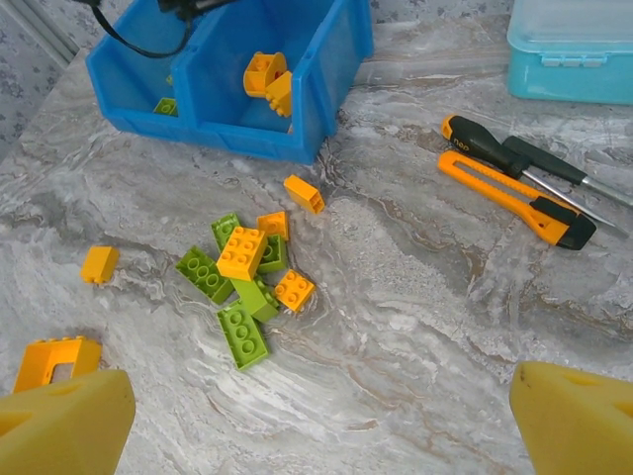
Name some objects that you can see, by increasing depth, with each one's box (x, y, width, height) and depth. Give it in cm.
- orange utility knife: [438, 151, 158, 99]; 33.6 cm
- blue plastic bin: [507, 0, 126, 104]; 34.8 cm
- green toy brick: [230, 275, 50, 48]; 35.6 cm
- orange toy brick: [218, 227, 49, 54]; 36.1 cm
- green toy brick: [217, 300, 51, 70]; 36.3 cm
- orange toy brick: [275, 270, 41, 42]; 37.4 cm
- black screwdriver: [441, 115, 186, 121]; 38.4 cm
- green toy brick: [257, 235, 31, 39]; 39.2 cm
- orange toy brick: [14, 335, 88, 58]; 39.8 cm
- green toy brick: [176, 246, 57, 59]; 39.9 cm
- orange toy brick: [284, 175, 40, 39]; 39.9 cm
- orange toy brick: [257, 211, 32, 29]; 41.2 cm
- green toy brick: [211, 213, 30, 39]; 42.7 cm
- blue plastic bin: [87, 0, 286, 164]; 43.5 cm
- orange toy brick: [81, 246, 38, 38]; 44.6 cm
- orange toy brick: [265, 71, 27, 46]; 47.1 cm
- orange toy brick: [243, 52, 44, 46]; 48.7 cm
- green toy brick: [153, 98, 25, 19]; 52.9 cm

